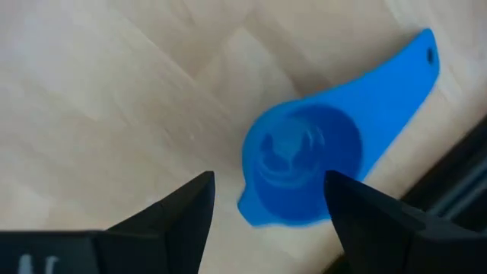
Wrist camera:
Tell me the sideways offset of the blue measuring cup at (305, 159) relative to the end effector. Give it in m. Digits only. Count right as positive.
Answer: 0.023
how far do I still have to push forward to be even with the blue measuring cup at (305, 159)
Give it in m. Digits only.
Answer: 0.029
